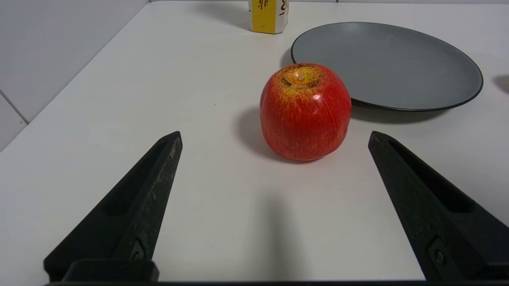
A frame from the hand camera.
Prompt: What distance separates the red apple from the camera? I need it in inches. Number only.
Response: 7.4

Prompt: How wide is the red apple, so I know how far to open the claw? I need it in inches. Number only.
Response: 2.8

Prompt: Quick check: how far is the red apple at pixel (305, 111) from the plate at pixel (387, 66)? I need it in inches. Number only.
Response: 8.6

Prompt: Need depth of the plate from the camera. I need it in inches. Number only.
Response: 13.2

